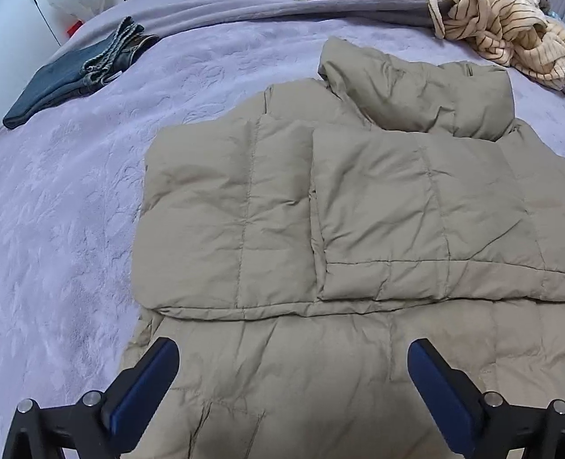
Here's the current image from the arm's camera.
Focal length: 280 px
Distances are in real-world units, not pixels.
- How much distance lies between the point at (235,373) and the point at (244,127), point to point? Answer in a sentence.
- As the crow flies, the point at (235,373) to the point at (244,127) is 192mm.
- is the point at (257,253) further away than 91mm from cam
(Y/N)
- Y
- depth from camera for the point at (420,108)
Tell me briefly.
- The depth of the point at (420,108) is 226mm.
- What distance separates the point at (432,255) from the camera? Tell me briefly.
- The scene depth at the point at (432,255) is 178mm.
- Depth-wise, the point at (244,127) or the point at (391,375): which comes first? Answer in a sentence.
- Between the point at (244,127) and the point at (391,375), the one that comes first in depth is the point at (391,375).
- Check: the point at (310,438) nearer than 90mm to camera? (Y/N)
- N
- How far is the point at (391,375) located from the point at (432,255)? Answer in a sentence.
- Measured in 3D, the distance from the point at (391,375) to the point at (432,255) is 89mm.
